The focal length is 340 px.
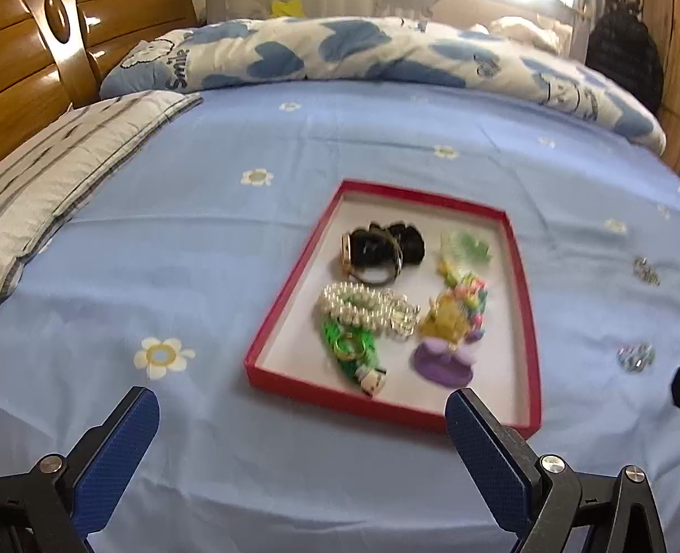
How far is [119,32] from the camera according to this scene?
2.630 ft

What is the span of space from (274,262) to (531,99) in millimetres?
956

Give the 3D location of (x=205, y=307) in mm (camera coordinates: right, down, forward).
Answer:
(-121, 27, 291)

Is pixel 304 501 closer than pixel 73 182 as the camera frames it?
Yes

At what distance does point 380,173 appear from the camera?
485 millimetres

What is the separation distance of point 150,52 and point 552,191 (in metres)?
1.057

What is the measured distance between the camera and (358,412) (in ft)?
0.716

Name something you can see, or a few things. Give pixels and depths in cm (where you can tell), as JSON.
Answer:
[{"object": "striped pillow", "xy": [17, 216], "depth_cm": 31.9}, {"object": "black band", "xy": [374, 255]}, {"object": "pearl bracelet", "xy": [369, 308]}, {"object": "red-rimmed tray", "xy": [294, 283], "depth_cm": 29.6}, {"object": "green charm", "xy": [352, 350], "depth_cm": 25.3}, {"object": "rolled blue-and-white quilt", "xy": [374, 48], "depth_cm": 79.8}]

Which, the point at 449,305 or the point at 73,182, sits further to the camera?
the point at 73,182

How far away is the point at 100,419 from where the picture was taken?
197 mm

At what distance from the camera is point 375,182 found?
466 mm

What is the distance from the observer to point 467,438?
9.1 centimetres

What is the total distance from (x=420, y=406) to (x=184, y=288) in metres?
0.236

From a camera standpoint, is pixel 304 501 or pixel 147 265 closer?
pixel 304 501

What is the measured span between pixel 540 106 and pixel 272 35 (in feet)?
2.631

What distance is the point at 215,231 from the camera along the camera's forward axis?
375 mm

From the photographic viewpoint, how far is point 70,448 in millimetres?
172

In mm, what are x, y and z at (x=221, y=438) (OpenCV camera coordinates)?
(-77, 108, 201)
